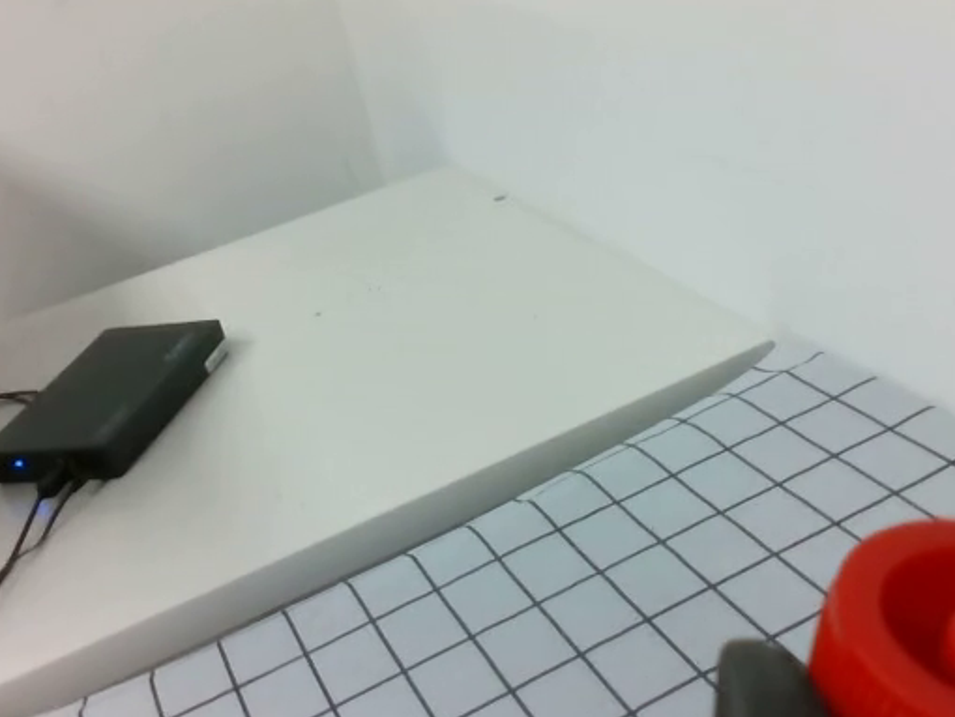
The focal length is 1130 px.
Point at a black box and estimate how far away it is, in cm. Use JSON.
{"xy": [102, 412], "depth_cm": 78.9}
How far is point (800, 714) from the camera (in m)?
0.094
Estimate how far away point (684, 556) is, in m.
0.579
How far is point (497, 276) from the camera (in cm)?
91.5
